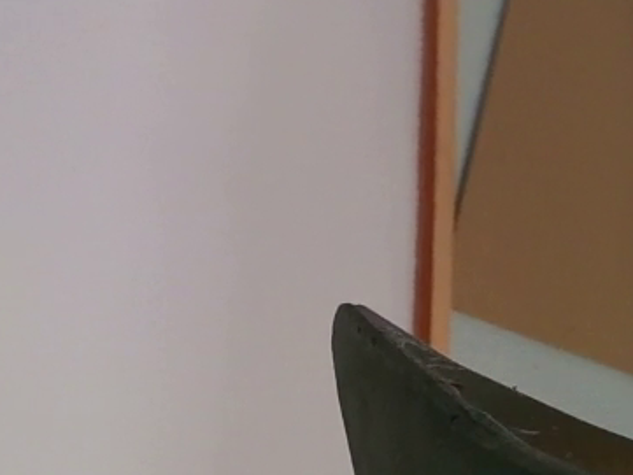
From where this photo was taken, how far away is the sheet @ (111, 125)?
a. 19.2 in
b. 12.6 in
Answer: b
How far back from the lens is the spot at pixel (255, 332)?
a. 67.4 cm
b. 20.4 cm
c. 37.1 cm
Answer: c
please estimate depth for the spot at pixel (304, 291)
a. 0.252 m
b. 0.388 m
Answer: b
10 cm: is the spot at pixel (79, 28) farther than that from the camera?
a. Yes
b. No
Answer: a
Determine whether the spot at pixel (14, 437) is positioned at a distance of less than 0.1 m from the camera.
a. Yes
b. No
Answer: b
